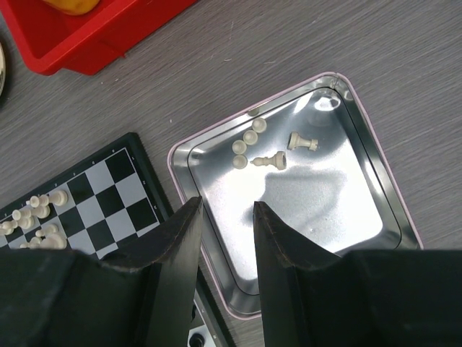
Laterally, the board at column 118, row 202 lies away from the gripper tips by 13.4 centimetres left.
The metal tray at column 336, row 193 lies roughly 17.9 centimetres from the fingertips.
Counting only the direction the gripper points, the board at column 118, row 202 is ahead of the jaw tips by 10.7 centimetres.
